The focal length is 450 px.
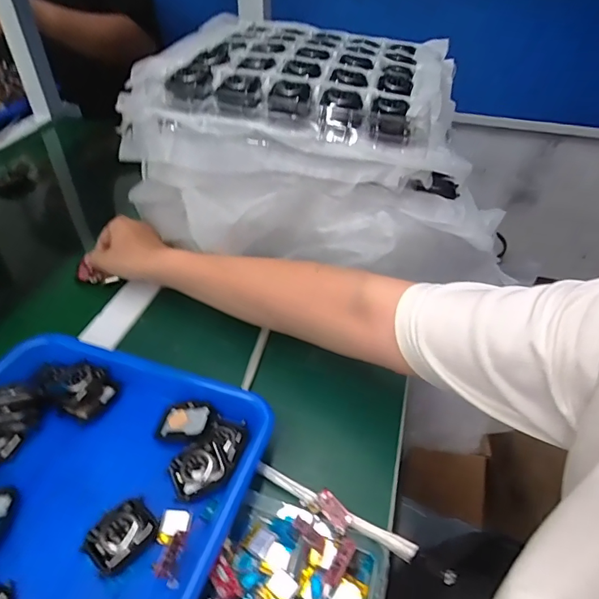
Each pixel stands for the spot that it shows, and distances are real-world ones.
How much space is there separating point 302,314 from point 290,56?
27.3cm

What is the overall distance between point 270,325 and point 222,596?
21.8 cm

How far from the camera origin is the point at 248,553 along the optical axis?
31.2 cm

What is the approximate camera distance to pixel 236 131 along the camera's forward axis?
41.5 centimetres

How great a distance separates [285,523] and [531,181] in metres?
1.079

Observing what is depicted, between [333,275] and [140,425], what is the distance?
0.201m

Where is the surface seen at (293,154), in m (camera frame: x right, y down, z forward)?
(-0.005, -0.133, 0.413)

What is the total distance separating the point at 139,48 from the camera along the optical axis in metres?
0.897

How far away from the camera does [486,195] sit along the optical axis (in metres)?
1.167

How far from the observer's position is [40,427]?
357 mm

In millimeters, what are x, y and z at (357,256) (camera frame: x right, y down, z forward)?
(58, -43, 443)

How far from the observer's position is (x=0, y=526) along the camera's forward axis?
0.987 ft

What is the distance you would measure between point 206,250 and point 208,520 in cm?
24.6

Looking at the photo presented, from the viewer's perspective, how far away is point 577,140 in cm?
98.1

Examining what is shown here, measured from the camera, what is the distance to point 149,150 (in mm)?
430

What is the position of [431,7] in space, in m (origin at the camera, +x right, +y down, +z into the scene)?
(0.194, -0.429, 0.660)

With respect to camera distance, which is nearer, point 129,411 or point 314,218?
point 129,411

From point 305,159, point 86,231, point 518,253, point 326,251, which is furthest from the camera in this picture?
point 518,253

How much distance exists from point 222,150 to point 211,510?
308 millimetres

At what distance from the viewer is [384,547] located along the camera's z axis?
0.316 m

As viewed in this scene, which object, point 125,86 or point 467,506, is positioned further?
point 467,506

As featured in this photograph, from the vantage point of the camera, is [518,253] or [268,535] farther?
[518,253]

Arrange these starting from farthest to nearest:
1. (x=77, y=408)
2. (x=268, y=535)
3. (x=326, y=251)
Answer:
(x=326, y=251)
(x=77, y=408)
(x=268, y=535)
